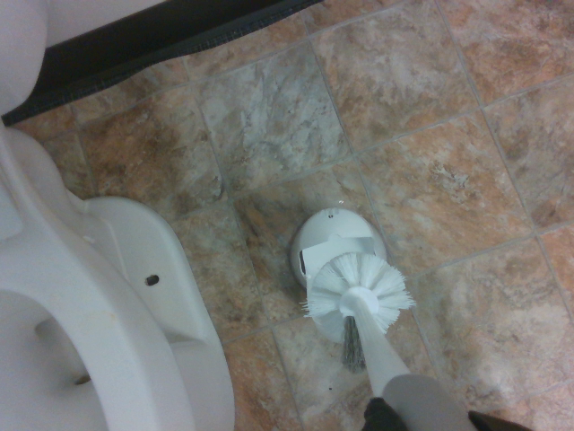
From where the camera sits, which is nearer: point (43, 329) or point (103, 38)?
point (43, 329)

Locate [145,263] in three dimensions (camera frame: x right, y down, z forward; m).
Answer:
(-0.204, 0.078, 0.787)

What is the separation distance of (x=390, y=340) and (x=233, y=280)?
0.24 meters

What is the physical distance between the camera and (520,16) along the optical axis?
789 millimetres

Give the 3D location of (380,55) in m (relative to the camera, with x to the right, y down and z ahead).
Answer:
(0.137, -0.227, 0.806)

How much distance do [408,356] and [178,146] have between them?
0.45m

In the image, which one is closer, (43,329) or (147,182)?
(43,329)

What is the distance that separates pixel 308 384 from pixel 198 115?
426 mm

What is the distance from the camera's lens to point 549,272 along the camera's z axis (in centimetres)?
73.8

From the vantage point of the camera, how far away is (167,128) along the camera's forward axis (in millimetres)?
833

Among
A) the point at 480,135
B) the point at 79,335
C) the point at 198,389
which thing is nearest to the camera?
the point at 79,335

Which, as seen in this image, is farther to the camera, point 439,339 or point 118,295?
point 439,339

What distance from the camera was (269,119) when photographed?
0.81 metres

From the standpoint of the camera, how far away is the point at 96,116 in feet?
2.79

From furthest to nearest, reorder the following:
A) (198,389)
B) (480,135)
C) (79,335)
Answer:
1. (480,135)
2. (198,389)
3. (79,335)

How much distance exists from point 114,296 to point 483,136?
0.56 m

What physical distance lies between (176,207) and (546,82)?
560 millimetres

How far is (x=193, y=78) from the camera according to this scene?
840 mm

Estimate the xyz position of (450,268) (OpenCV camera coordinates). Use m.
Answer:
(0.225, 0.081, 0.753)

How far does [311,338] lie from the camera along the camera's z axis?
76.4 cm

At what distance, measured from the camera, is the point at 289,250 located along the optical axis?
78.5 centimetres

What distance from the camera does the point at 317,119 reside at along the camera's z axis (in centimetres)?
80.6

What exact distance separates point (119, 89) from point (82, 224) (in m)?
0.22
